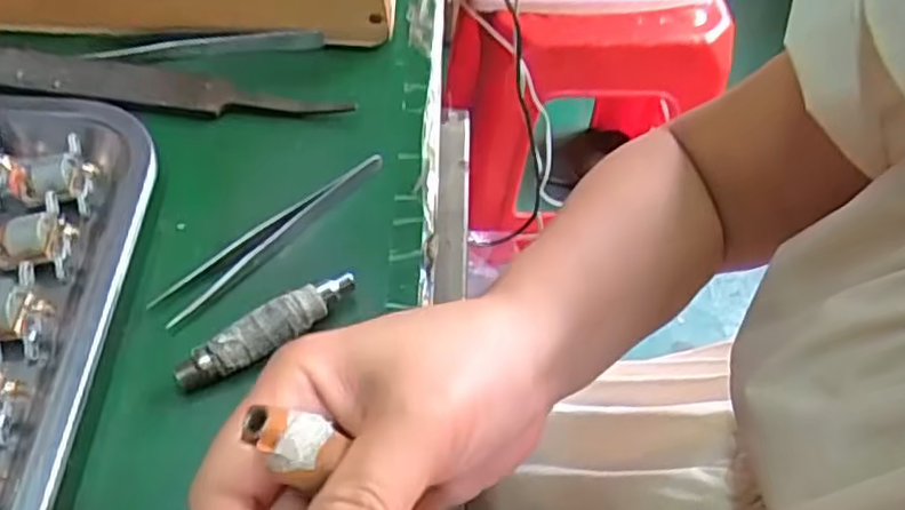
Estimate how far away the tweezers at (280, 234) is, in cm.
31.7
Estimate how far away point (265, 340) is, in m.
0.280
